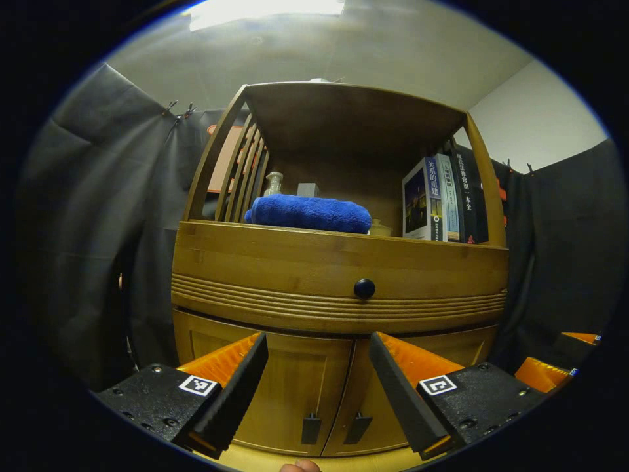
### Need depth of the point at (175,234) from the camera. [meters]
0.583 m

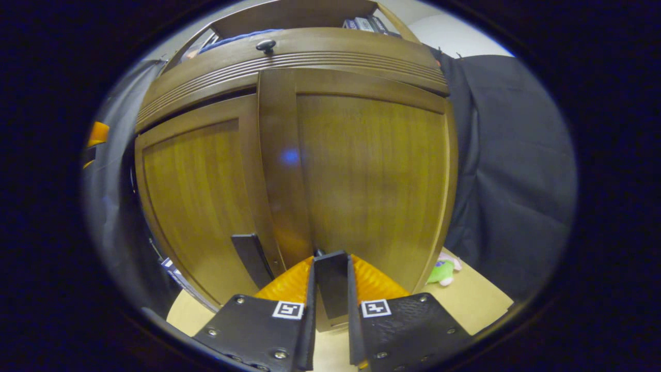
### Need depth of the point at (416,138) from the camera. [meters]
0.179 m

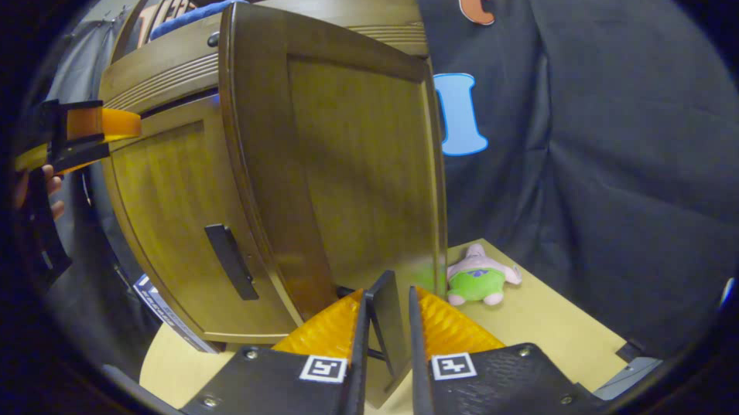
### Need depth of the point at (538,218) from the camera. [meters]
0.945 m

